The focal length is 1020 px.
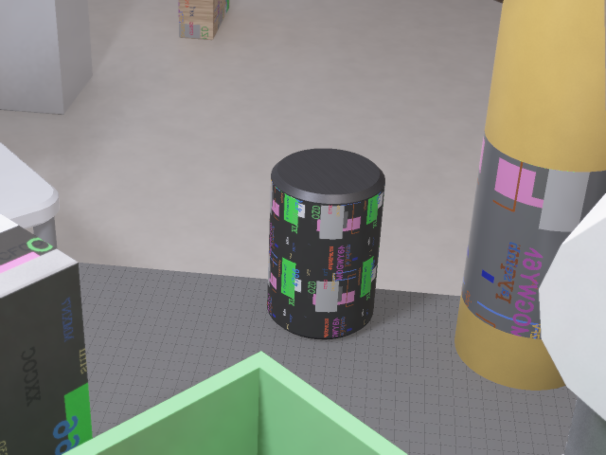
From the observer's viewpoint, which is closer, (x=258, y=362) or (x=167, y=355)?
(x=258, y=362)

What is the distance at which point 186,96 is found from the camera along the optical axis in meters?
2.773

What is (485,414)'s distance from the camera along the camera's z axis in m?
0.623

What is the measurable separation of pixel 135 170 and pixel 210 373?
1783mm

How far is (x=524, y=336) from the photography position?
0.626m

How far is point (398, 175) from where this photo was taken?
241.4 cm

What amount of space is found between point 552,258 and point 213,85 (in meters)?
2.321

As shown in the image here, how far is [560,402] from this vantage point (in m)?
0.636

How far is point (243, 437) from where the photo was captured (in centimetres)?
47.4

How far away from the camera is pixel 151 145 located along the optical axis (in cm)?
250.0

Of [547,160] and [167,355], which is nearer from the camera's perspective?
[547,160]

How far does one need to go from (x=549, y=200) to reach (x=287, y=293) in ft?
0.607

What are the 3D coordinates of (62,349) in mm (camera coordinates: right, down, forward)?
(-107, 54, 454)

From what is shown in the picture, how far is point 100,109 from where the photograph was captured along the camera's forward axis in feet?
8.771

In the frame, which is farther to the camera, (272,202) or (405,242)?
(405,242)

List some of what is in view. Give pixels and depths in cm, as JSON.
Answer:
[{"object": "can", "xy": [324, 242], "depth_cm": 63.9}]

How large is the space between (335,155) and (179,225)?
60.01 inches

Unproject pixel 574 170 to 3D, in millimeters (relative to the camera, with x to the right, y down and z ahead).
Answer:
(151, -32, 567)
